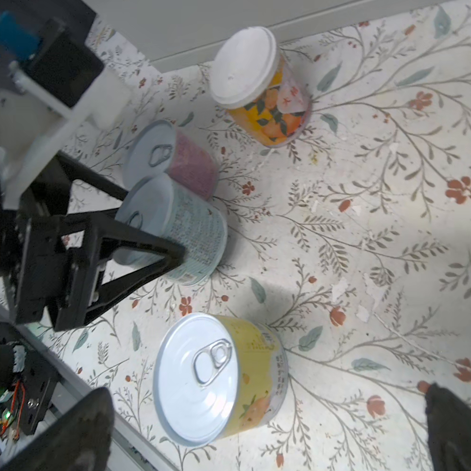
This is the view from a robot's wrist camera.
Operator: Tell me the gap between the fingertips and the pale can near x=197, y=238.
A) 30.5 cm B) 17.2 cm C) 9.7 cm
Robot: B
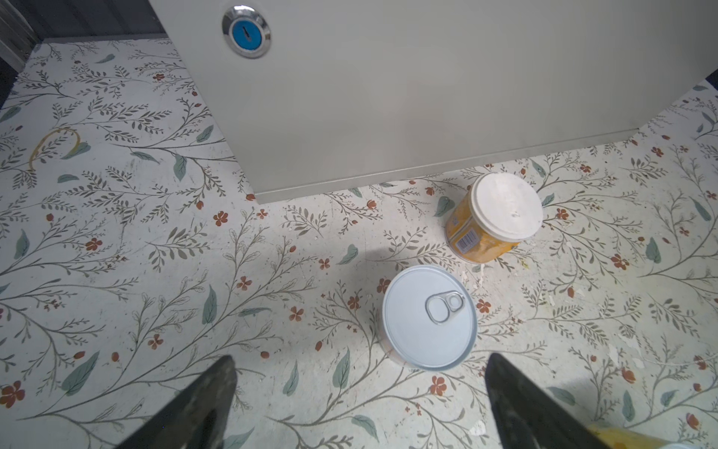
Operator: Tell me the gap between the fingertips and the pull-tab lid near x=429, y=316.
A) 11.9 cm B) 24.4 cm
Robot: A
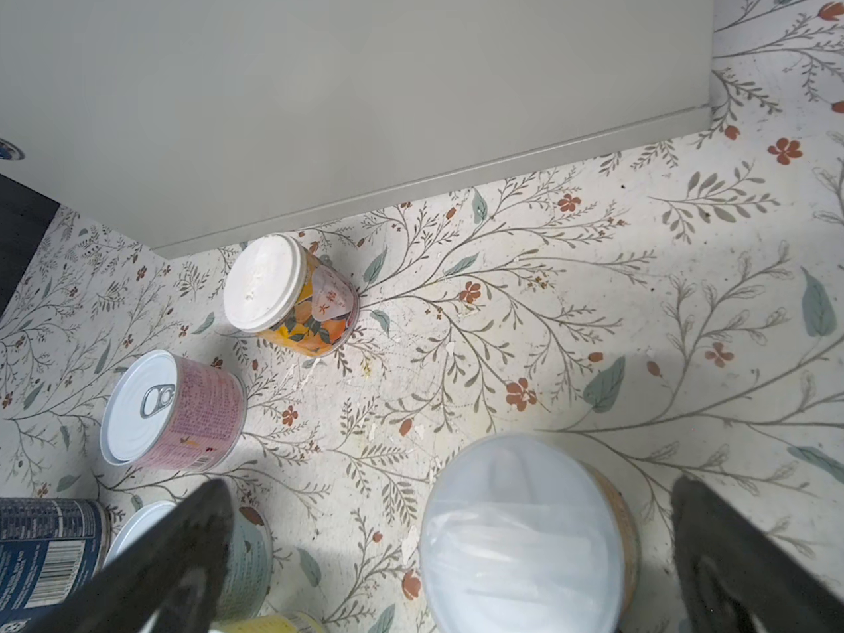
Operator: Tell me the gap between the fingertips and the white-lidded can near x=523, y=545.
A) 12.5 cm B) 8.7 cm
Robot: B
